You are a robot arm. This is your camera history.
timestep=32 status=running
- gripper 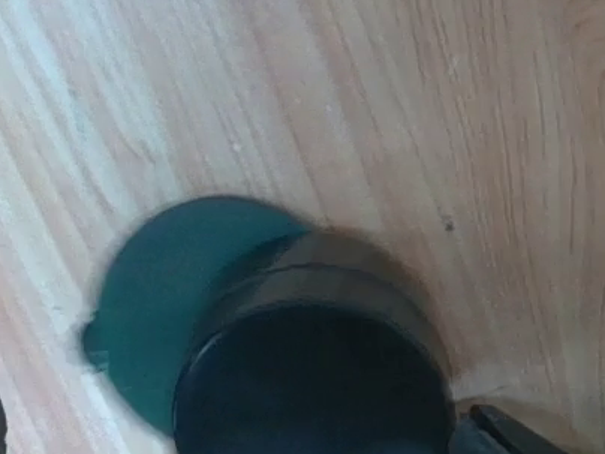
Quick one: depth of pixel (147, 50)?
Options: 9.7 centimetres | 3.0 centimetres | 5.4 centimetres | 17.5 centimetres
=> 17.5 centimetres
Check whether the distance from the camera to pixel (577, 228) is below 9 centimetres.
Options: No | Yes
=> No
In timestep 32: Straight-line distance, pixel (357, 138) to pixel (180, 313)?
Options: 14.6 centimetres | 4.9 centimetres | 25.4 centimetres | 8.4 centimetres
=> 4.9 centimetres
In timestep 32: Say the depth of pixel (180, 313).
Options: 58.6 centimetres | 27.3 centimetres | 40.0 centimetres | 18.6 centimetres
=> 18.6 centimetres
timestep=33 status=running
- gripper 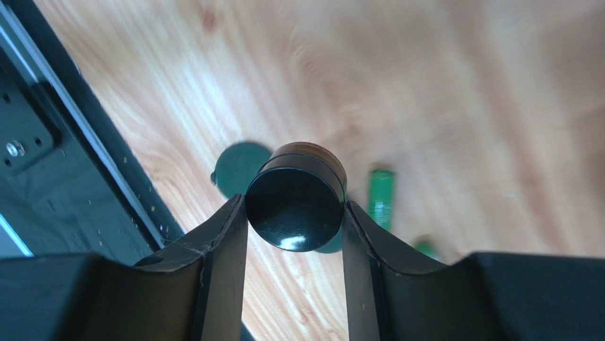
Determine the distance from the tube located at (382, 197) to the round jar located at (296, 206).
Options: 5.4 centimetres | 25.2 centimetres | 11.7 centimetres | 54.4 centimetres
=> 11.7 centimetres
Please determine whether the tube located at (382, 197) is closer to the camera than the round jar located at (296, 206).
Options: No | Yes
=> No
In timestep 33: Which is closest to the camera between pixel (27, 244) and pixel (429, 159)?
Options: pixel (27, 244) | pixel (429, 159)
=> pixel (429, 159)
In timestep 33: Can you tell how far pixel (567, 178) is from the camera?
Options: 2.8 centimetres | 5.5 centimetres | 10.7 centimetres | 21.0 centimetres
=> 21.0 centimetres
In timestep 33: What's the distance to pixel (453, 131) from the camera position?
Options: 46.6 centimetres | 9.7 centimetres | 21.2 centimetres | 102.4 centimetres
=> 21.2 centimetres
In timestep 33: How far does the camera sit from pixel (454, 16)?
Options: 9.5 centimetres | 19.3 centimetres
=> 19.3 centimetres
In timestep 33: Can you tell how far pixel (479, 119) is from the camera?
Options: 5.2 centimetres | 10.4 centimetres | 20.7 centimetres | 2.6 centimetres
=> 20.7 centimetres
